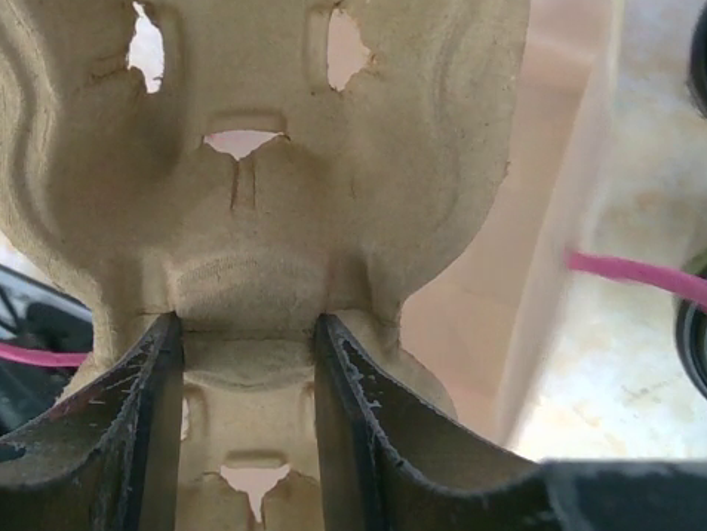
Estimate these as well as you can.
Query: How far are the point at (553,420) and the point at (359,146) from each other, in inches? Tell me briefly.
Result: Roughly 13.6 in in a straight line.
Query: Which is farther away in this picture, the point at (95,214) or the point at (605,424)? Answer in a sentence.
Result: The point at (605,424) is further away.
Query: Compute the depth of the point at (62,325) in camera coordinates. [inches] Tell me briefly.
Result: Close to 21.3 in.
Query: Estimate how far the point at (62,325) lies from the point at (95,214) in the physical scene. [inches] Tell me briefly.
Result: Best guess: 18.1 in.
